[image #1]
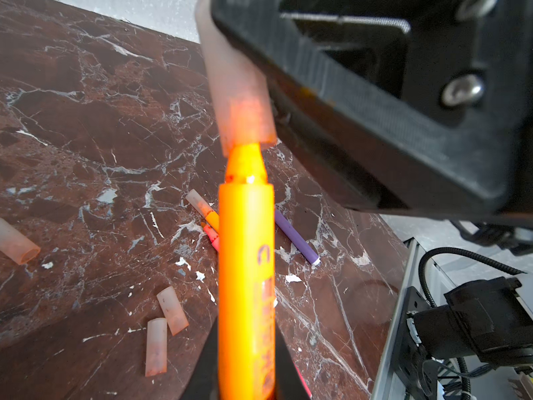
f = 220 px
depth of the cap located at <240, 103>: 6.2cm
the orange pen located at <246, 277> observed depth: 5.7cm
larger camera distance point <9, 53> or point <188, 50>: Point <188, 50>
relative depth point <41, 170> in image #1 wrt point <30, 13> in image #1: -9.8cm
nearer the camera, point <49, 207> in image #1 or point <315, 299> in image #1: Point <49, 207> in image #1
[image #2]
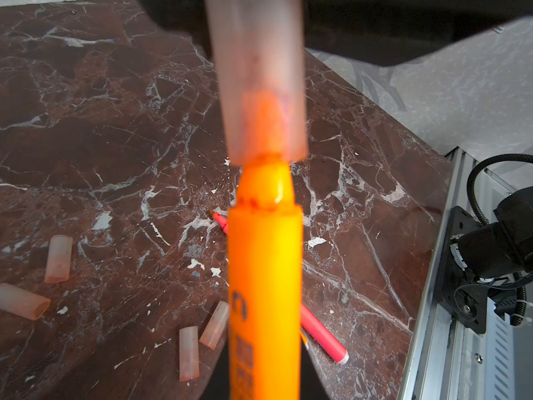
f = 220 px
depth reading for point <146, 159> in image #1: 27.6cm
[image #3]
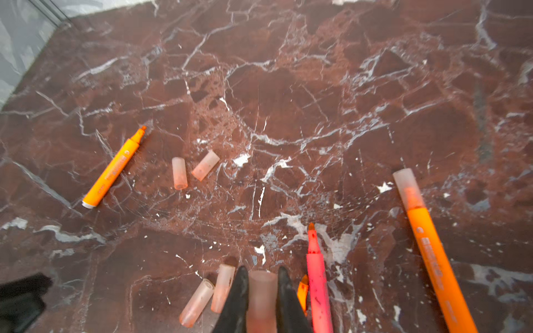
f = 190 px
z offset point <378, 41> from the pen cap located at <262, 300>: 17.7cm
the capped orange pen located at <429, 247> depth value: 15.4cm
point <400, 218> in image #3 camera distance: 17.7cm
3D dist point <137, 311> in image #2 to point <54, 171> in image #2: 16.9cm
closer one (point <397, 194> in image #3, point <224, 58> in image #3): Point <397, 194> in image #3
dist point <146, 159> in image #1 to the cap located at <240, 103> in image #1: 26.2cm
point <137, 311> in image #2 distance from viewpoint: 20.3cm
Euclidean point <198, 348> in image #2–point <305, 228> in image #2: 17.4cm
